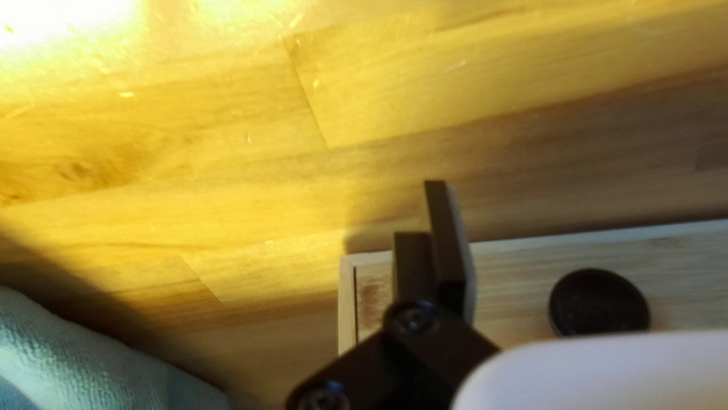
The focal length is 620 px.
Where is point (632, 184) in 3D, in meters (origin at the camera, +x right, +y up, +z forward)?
(0.096, 0.007, 0.219)

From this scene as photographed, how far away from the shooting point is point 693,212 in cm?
23.5

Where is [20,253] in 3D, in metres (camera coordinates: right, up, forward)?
(-0.133, -0.019, 0.239)

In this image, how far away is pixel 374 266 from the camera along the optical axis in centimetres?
23.6

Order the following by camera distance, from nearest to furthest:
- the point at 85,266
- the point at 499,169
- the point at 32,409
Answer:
the point at 499,169, the point at 85,266, the point at 32,409

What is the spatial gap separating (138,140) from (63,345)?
0.110 meters

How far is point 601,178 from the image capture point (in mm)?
215

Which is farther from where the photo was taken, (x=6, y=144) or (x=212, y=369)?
(x=212, y=369)

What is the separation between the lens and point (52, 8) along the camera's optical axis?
153mm

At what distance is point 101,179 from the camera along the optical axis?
20.6cm

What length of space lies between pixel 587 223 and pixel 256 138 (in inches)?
5.18

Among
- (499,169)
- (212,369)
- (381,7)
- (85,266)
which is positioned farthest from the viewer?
(212,369)

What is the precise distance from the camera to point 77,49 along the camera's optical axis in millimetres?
164

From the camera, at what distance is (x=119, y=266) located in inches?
9.80

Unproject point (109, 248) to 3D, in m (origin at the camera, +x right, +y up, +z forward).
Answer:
(-0.099, -0.017, 0.238)

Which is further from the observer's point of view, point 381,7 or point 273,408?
point 273,408

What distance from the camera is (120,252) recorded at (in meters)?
0.241

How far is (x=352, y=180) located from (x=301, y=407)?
0.128m

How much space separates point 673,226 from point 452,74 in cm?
11.9

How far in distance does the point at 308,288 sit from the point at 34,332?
10.9cm

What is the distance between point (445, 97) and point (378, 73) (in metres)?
0.022

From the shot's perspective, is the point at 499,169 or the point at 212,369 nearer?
the point at 499,169

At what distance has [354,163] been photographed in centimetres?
20.4
